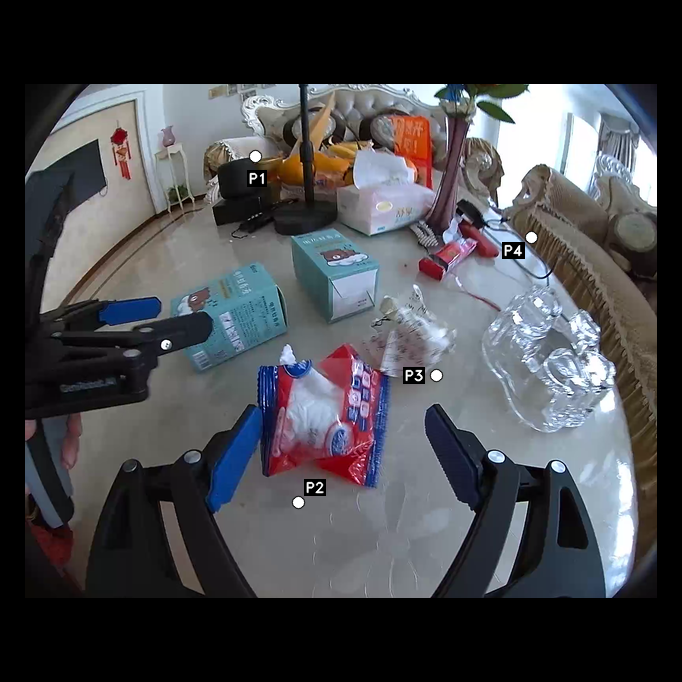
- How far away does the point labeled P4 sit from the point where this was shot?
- 74.2 cm
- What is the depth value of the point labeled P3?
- 16.8 cm
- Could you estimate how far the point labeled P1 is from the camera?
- 109.5 cm
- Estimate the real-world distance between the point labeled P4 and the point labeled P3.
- 105.6 cm
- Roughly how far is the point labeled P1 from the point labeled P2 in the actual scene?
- 167.3 cm
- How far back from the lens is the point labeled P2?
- 11.3 cm
